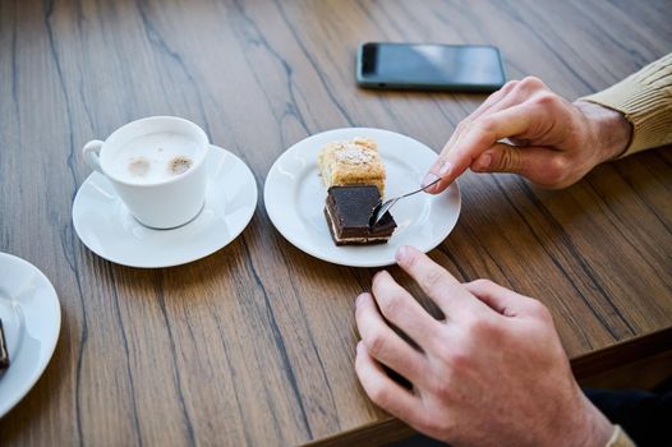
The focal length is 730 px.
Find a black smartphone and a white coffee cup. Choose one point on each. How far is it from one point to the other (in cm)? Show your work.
Black smartphone: pixel (429, 67), depth ≈ 75.7 cm
White coffee cup: pixel (155, 169), depth ≈ 57.4 cm
Gap in the image plane ≈ 26.8 cm
Depth gap = 75.7 − 57.4 = 18.3 cm
Straight-line distance = √(gap in the image plane² + depth gap²) = √(26.8² + 18.3²) = 32.5 cm
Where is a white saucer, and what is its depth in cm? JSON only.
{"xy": [309, 197], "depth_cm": 62.8}
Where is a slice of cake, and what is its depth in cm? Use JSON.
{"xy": [357, 216], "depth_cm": 57.5}
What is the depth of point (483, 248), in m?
0.61
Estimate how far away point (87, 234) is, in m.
0.57
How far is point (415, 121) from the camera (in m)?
0.71
